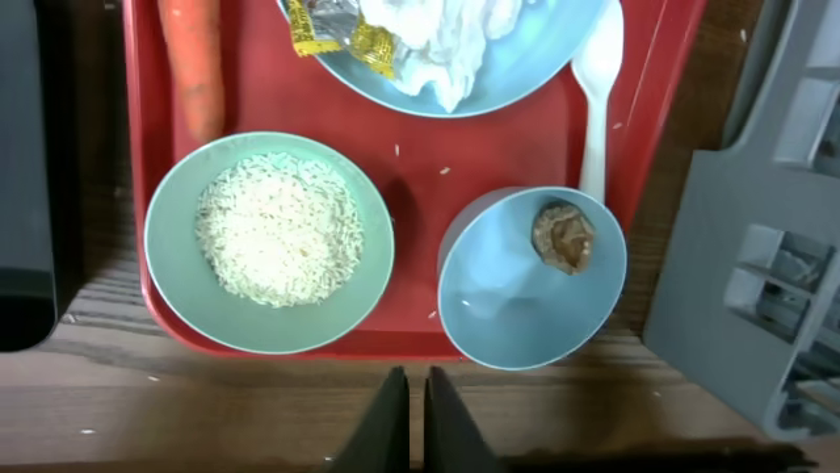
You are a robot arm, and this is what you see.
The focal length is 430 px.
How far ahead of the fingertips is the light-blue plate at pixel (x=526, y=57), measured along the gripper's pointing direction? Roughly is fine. Roughly 0.19m.
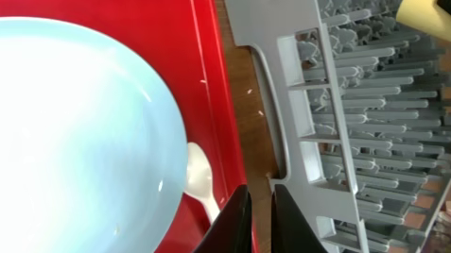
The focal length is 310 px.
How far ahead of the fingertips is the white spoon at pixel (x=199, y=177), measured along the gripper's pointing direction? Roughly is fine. Roughly 0.13m.
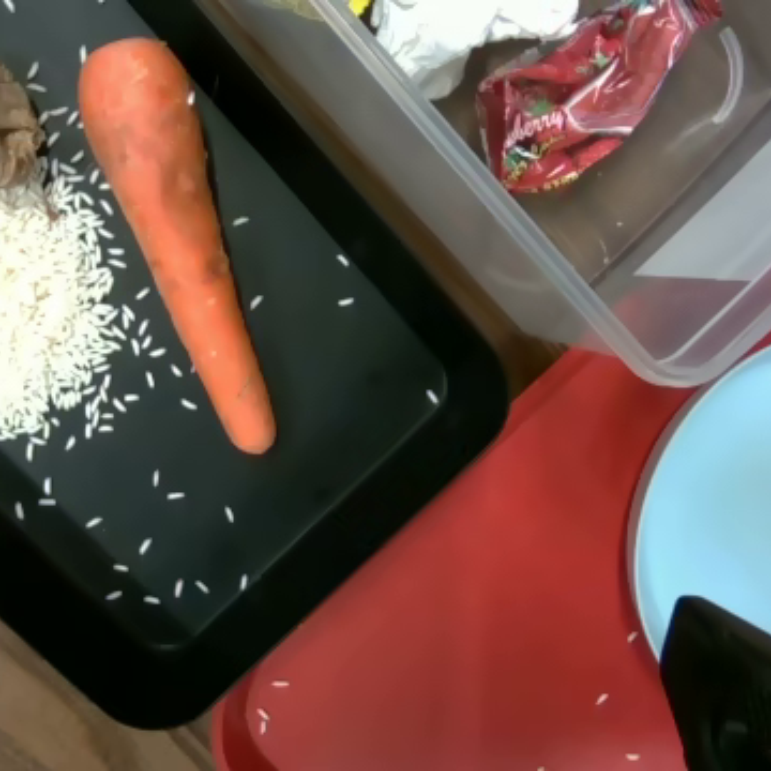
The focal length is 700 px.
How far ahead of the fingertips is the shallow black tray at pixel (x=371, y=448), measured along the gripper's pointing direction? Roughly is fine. Roughly 0.18m.
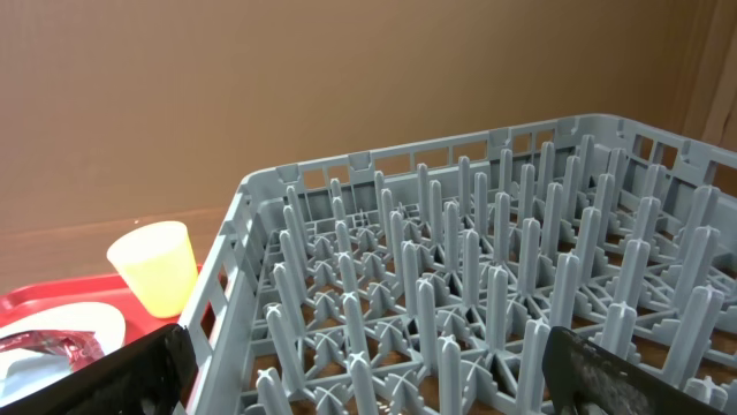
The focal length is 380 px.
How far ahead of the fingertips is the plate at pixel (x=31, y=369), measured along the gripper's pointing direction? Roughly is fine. Roughly 0.17m.
